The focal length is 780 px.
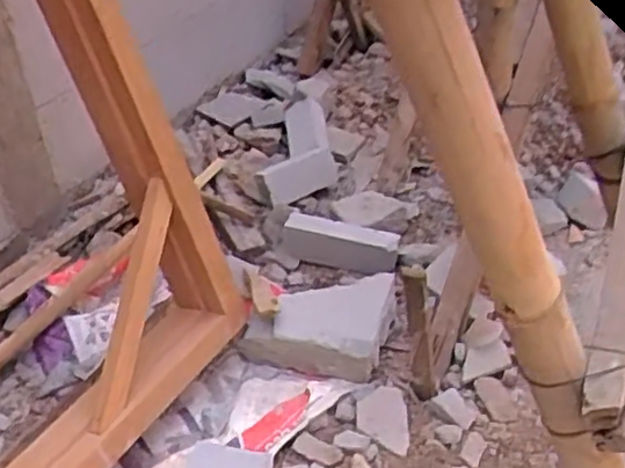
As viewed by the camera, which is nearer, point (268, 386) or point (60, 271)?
point (268, 386)

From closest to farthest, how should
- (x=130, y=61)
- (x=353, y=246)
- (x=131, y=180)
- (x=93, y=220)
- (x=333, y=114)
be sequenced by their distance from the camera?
(x=130, y=61), (x=131, y=180), (x=353, y=246), (x=93, y=220), (x=333, y=114)

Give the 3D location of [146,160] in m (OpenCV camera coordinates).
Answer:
(-0.235, -0.104, 1.110)

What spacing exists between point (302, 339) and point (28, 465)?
16.88 inches

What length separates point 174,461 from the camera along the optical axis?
1.122 meters

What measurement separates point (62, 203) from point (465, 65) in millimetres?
1209

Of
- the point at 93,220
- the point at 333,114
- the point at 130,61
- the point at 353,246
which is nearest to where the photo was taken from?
the point at 130,61

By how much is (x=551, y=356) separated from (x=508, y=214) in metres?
0.137

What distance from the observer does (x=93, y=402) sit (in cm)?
113.5

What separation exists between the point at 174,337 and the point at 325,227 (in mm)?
396

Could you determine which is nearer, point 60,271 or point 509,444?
point 509,444

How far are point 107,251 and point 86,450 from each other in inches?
21.09

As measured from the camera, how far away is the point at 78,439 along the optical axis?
1059 millimetres

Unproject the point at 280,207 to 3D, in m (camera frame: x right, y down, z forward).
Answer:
(-0.064, -0.051, 1.529)

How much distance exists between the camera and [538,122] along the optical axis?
1.839 meters

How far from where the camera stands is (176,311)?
4.113 feet

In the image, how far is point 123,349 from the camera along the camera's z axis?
3.671 ft

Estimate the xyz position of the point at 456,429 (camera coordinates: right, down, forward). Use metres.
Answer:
(0.212, 0.288, 1.143)

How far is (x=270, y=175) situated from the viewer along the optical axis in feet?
5.464

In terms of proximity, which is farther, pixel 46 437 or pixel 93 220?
pixel 93 220

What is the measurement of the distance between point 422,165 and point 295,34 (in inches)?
26.73

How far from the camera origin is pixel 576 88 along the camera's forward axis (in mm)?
950

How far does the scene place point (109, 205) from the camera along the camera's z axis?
63.01 inches
